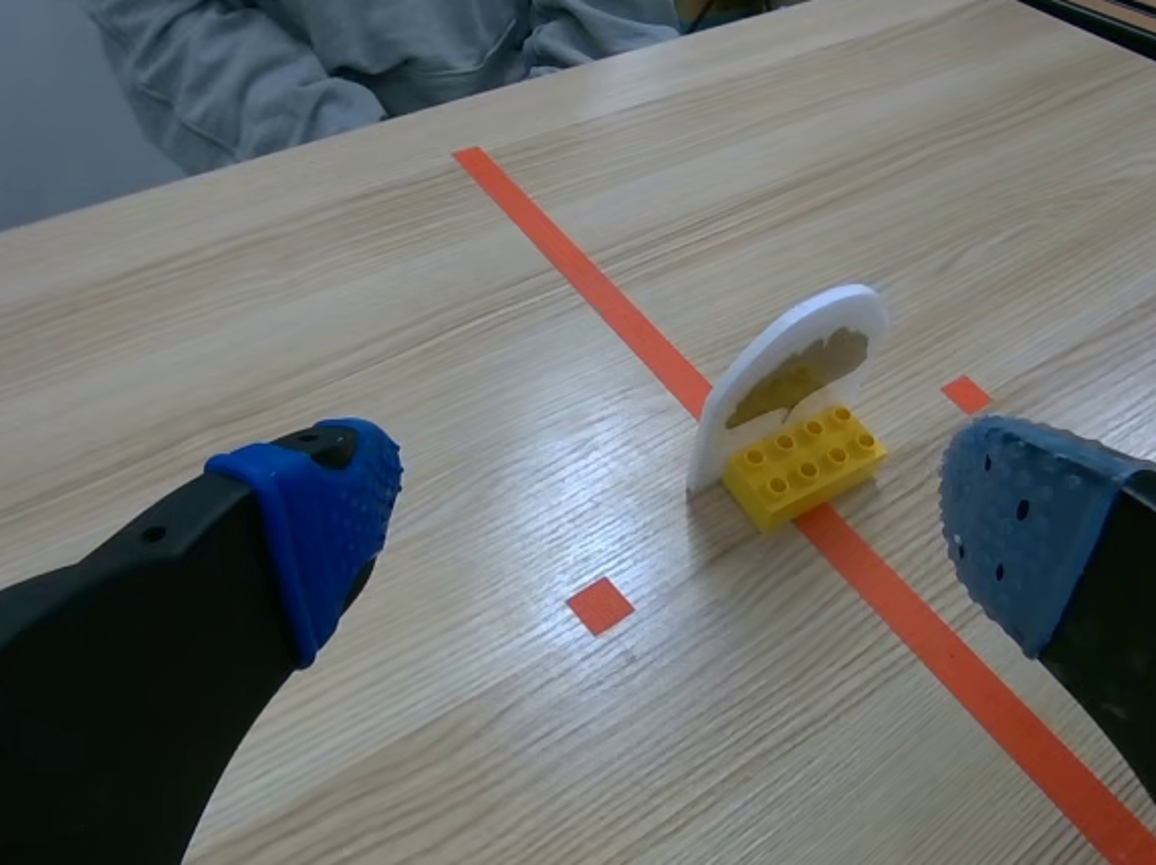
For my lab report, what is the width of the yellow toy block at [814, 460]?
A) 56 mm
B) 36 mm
B) 36 mm
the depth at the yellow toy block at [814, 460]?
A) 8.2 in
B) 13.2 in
B) 13.2 in
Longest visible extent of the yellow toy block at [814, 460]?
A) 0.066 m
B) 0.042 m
A) 0.066 m
